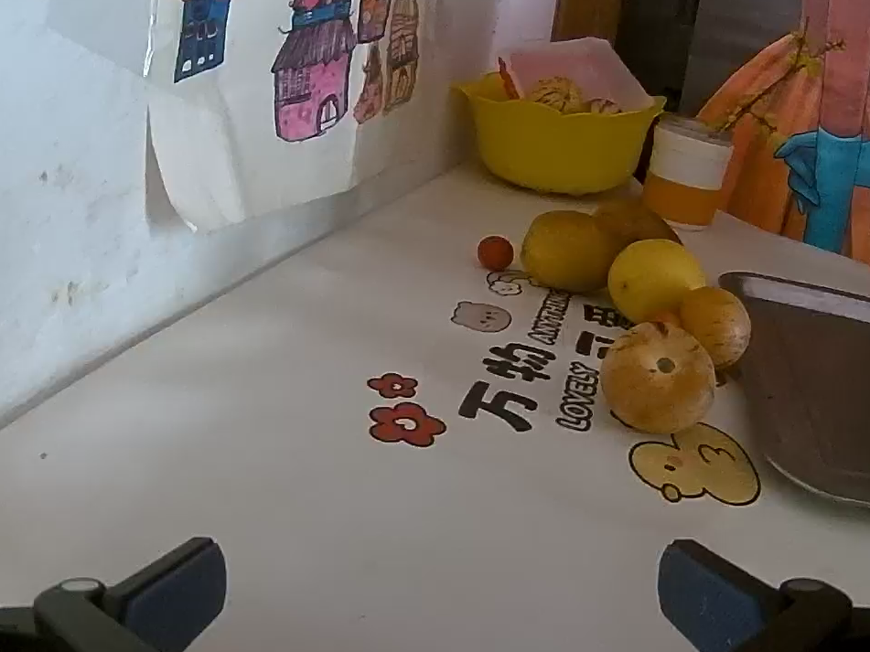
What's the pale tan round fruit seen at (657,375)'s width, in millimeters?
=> Roughly 50 millimeters
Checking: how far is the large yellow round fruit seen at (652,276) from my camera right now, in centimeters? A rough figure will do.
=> Roughly 37 centimeters
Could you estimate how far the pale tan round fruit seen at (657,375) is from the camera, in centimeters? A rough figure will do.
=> Roughly 28 centimeters
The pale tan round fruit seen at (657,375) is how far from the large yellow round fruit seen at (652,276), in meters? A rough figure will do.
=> Roughly 0.12 meters
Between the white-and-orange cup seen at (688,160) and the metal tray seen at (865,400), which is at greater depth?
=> The white-and-orange cup
